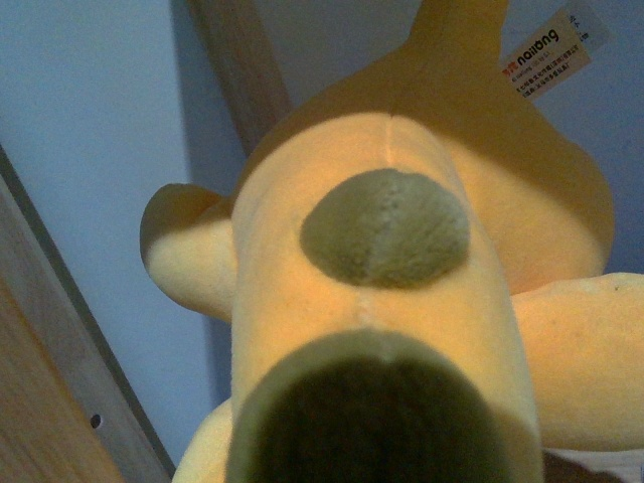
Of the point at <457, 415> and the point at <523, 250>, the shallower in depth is the point at <457, 415>.
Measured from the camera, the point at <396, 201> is 6.5 cm away.
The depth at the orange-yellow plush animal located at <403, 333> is 6.5 cm.
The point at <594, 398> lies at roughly 8.4 cm from the camera.
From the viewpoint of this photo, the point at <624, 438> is 8.6 cm away.
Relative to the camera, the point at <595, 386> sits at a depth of 8.4 cm.
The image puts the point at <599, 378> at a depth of 8.4 cm.
